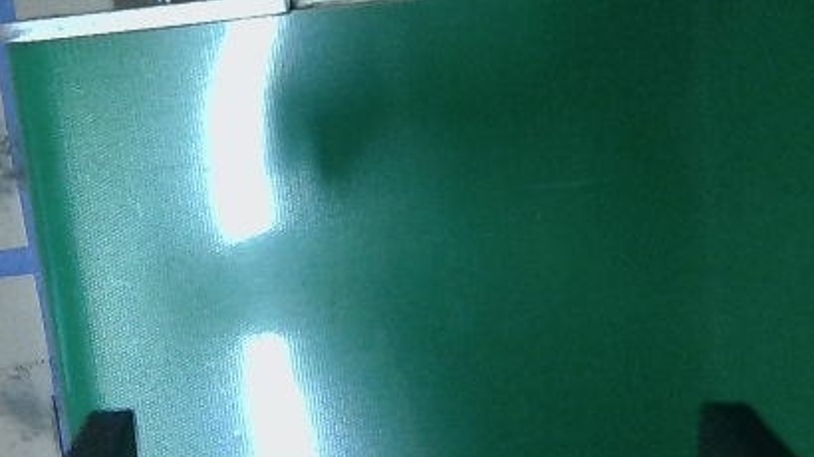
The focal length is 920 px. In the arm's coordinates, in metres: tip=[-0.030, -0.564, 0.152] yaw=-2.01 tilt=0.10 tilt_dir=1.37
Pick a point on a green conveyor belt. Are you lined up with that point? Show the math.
Green conveyor belt: at (415, 269)
Going straight down, the gripper lands at: (418, 273)
Gap right in the picture: about 0.000 m
Gap up in the picture: about 0.001 m
Picture right, in the arm's axes = (cos(yaw), sin(yaw)) = (cos(-2.01), sin(-2.01)) = (-0.425, -0.905)
Picture up, in the arm's axes = (-sin(yaw), cos(yaw)) = (0.905, -0.425)
Move = gap right * picture right + gap up * picture up = 0.000 * (-0.425, -0.905) + 0.001 * (0.905, -0.425) = (0.001, 0.000) m
New position = tip + move = (-0.030, -0.564) + (0.001, 0.000) = (-0.029, -0.564) m
Distance to move = sqrt(0.001^2 + 0.000^2) = 0.001 m
Lined up (within 0.02 m)? 0.001 < 0.02, so yes
